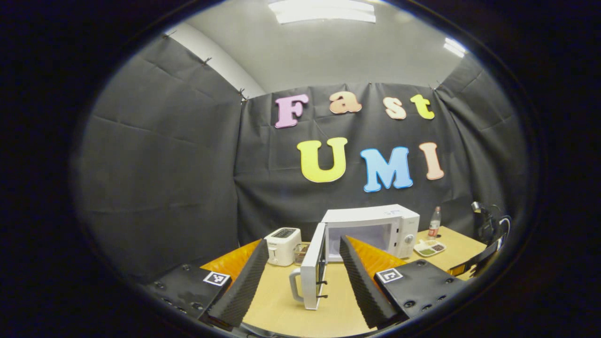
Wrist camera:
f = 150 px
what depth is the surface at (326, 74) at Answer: roughly 223.5 cm
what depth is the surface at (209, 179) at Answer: roughly 83.7 cm
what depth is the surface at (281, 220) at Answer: roughly 98.6 cm
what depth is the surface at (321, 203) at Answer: roughly 95.1 cm
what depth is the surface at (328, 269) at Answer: roughly 53.3 cm
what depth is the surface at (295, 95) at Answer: roughly 121.0 cm
